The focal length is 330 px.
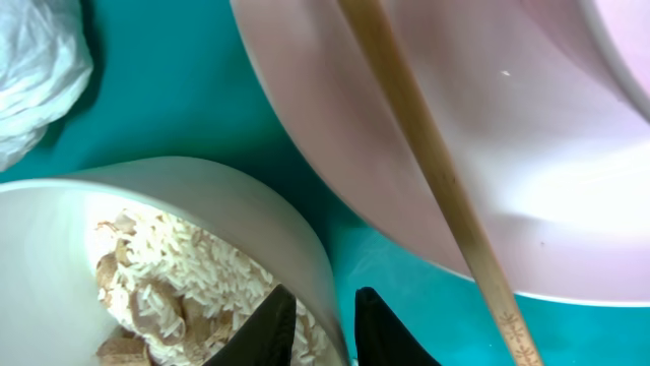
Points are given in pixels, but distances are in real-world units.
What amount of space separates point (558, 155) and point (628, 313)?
0.236 feet

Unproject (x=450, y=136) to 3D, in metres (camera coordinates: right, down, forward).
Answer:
(0.034, -0.013, 0.091)

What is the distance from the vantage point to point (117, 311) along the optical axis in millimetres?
123

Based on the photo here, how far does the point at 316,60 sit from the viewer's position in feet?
0.270

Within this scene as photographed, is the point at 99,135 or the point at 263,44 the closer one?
the point at 263,44

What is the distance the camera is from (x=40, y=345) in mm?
110

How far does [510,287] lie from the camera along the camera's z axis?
0.090 meters

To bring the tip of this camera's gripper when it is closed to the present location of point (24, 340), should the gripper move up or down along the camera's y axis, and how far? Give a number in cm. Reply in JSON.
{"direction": "down", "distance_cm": 1.7}

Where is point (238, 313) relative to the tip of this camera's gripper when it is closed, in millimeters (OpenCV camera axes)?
(-28, 9, 14)

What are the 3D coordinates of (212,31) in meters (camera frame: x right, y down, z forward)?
(-0.032, -0.044, 0.093)

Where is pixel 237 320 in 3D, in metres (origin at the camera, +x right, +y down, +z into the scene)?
(-0.030, 0.045, 0.110)

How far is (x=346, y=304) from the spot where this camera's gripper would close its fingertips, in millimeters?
38

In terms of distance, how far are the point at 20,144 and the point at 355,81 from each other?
0.103m

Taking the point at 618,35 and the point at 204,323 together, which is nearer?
the point at 618,35

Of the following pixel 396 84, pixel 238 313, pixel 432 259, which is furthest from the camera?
pixel 238 313

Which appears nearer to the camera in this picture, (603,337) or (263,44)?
(263,44)

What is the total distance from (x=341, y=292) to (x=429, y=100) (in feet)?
0.256

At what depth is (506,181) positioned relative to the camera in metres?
0.095

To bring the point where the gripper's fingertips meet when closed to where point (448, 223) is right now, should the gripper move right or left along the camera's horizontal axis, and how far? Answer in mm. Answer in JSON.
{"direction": "right", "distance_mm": 30}

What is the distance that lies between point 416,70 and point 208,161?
0.230 ft

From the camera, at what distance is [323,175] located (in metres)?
0.081

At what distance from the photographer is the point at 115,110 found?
10.7cm

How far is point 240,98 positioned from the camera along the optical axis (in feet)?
0.329

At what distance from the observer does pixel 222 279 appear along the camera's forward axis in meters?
0.108

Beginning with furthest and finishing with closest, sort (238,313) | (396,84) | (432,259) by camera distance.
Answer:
(238,313), (432,259), (396,84)

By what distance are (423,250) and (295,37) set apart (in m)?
0.063
